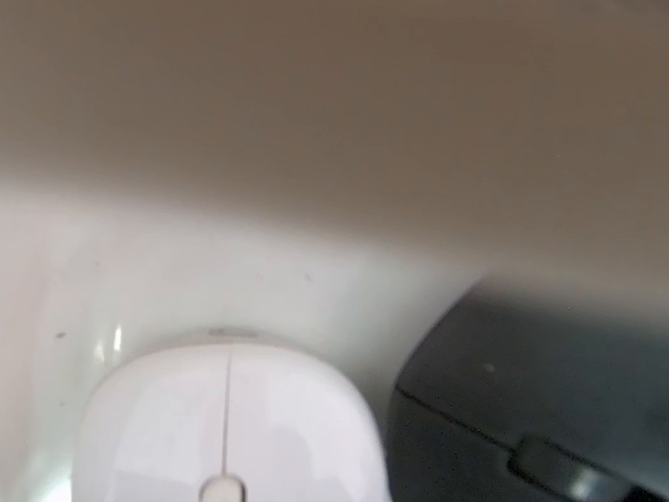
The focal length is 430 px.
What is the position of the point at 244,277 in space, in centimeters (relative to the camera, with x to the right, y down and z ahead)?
(-1.7, 0.5, 7.8)

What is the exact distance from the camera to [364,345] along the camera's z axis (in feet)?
0.275

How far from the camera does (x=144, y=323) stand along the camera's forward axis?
0.258ft

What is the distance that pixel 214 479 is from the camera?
6.5 cm

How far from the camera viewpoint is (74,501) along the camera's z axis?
62 millimetres

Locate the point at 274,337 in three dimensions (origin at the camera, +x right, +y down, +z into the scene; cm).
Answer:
(-1.2, 1.5, 8.1)

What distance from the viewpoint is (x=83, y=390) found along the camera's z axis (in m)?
0.081

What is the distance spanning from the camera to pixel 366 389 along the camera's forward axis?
87 millimetres

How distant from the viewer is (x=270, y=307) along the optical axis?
3.16 inches

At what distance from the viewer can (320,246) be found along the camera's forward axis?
0.255 feet

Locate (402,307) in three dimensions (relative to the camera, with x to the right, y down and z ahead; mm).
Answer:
(11, 10, 82)

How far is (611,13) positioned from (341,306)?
0.176 ft

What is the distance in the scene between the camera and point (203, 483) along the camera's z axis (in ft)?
0.212
